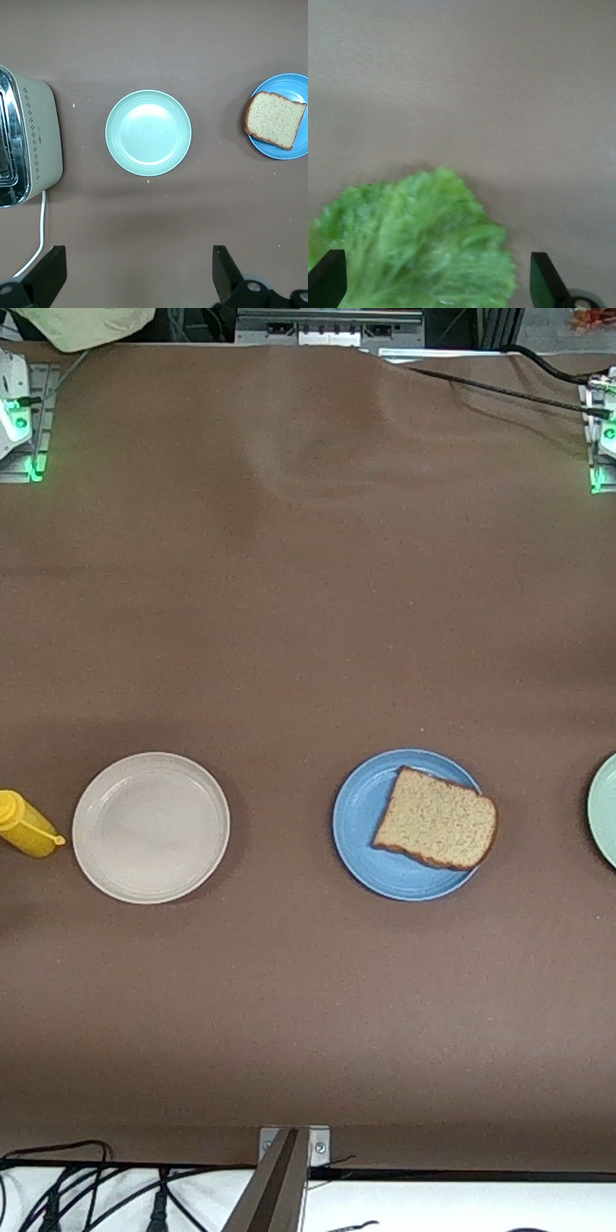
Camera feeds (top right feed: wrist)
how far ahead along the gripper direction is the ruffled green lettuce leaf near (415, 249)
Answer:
5mm
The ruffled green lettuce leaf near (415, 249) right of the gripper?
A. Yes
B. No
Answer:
B.
